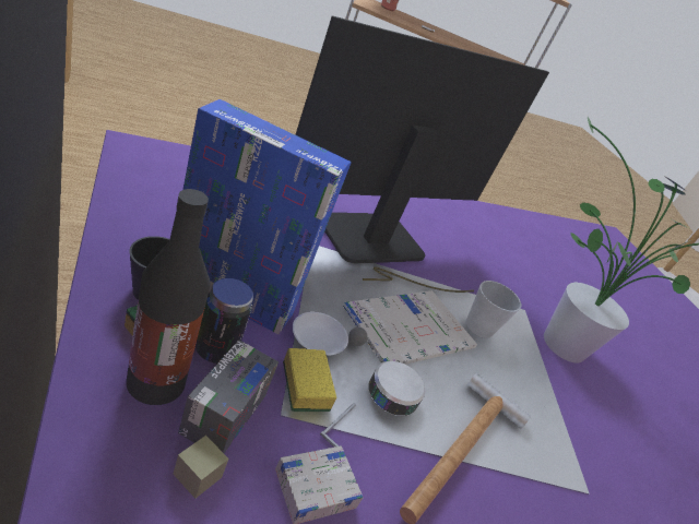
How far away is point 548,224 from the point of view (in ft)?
5.279

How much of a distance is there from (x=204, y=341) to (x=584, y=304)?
725mm

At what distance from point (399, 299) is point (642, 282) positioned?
0.879 m

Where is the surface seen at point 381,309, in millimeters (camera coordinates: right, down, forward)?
(60, 88, 989)

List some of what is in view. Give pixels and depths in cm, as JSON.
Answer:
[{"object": "bowl", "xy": [320, 333], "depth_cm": 89.2}, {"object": "jar", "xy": [224, 318], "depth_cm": 71.9}, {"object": "can", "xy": [397, 388], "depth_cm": 80.9}, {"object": "box", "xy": [318, 484], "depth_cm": 65.2}]

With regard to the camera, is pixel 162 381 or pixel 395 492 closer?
pixel 162 381

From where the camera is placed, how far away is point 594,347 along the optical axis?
3.445ft

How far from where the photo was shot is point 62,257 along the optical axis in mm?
1941

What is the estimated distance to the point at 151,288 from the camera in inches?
23.08

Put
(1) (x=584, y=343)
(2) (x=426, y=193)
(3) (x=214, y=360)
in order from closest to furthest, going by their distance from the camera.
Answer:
(3) (x=214, y=360), (1) (x=584, y=343), (2) (x=426, y=193)

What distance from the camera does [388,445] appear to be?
76.7 centimetres

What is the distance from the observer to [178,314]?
0.602 meters

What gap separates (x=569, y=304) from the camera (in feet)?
3.406

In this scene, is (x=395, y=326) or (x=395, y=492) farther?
(x=395, y=326)

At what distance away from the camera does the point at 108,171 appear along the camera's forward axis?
41.63 inches

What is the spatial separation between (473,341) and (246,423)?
0.479 meters

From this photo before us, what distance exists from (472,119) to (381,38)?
0.297 m

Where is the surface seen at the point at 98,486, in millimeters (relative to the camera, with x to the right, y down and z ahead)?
(-278, 249, 591)
